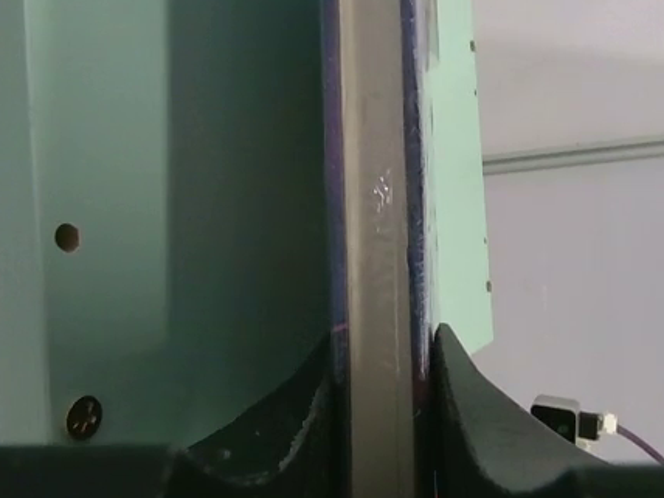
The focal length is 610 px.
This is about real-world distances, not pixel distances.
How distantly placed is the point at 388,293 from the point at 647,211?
943mm

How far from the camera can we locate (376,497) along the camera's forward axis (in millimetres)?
96

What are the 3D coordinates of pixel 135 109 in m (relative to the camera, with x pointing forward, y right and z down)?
(0.127, -0.039, -0.028)

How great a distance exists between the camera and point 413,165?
102 mm

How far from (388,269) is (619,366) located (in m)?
0.93

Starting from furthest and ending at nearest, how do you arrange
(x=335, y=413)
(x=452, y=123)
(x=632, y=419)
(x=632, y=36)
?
(x=632, y=419) → (x=632, y=36) → (x=452, y=123) → (x=335, y=413)

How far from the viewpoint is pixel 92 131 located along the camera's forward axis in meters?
0.12

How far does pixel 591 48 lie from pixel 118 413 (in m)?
0.67

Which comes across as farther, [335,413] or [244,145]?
[244,145]

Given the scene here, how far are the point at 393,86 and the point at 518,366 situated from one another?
94.5cm

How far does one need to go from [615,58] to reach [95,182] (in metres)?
0.69

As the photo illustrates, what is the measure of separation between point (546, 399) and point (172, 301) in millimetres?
497

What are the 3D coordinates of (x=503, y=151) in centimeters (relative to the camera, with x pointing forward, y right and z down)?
(100.0, 28.9, -16.4)

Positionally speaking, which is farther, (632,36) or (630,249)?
(630,249)

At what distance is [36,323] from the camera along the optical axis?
0.350 ft

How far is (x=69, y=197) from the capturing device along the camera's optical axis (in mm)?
113

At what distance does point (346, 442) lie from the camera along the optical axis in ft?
0.32

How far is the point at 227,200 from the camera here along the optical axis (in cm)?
14.9

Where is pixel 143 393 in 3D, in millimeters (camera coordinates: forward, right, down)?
(122, -36, 28)

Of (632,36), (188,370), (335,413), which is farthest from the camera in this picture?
(632,36)

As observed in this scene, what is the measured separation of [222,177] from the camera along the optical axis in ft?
0.48

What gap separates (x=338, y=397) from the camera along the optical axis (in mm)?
98

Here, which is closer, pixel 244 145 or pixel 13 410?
pixel 13 410
